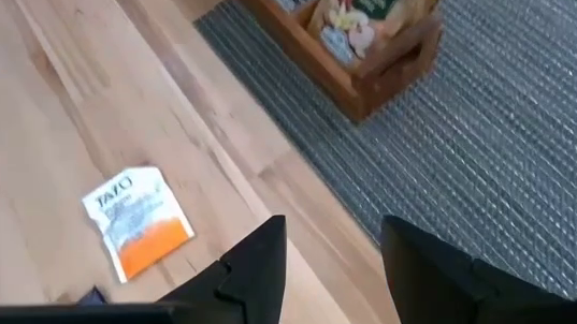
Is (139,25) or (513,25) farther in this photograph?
(139,25)

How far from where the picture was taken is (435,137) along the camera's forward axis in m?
0.256

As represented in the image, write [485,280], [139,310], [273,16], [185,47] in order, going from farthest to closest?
[185,47]
[273,16]
[485,280]
[139,310]

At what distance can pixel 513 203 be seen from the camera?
23.1 centimetres

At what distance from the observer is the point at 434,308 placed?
0.229 feet

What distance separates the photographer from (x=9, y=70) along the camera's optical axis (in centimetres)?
36.5

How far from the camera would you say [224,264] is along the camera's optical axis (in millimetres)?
72

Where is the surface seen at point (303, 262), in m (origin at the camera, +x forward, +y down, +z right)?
(0.248, 0.072, 0.011)

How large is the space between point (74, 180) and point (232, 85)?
159mm

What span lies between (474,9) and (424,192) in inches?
6.45

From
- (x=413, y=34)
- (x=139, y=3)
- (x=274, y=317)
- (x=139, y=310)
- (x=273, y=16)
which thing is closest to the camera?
(x=139, y=310)

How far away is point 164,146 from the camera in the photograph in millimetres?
301

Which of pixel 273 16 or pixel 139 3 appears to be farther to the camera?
pixel 139 3

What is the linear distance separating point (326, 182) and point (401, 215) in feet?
0.194

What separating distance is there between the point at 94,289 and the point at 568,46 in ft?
1.342

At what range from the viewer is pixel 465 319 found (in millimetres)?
59

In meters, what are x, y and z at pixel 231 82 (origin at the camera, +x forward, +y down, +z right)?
(0.308, -0.069, -0.049)

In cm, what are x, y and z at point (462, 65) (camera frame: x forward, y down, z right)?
(27.0, -7.6, 13.7)

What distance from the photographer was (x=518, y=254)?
22.1cm

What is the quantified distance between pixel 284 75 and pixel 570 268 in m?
0.248

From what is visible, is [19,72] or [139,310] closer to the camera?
[139,310]

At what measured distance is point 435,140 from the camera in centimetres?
25.6

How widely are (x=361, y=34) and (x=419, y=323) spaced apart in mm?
199
